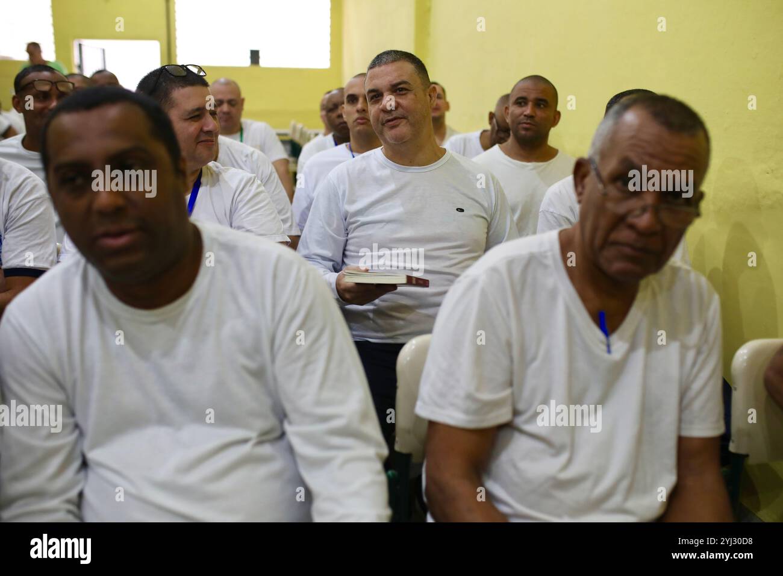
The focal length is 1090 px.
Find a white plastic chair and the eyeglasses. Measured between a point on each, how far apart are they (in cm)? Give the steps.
White plastic chair: at (408, 426), depth ~ 175.0 cm
Eyeglasses: at (638, 205), depth ~ 149.5 cm
Gap across the image ~ 45.8 cm
Depth gap = 175.0 - 149.5 = 25.5 cm
Distance = sqrt(gap across the image**2 + depth gap**2) = sqrt(45.8**2 + 25.5**2) = 52.4 cm
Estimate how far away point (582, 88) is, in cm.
320.8
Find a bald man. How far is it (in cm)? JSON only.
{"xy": [527, 150], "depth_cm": 312.9}
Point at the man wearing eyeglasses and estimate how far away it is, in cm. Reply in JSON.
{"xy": [586, 352], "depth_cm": 154.2}
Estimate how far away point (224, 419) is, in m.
1.514
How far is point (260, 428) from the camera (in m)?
1.523
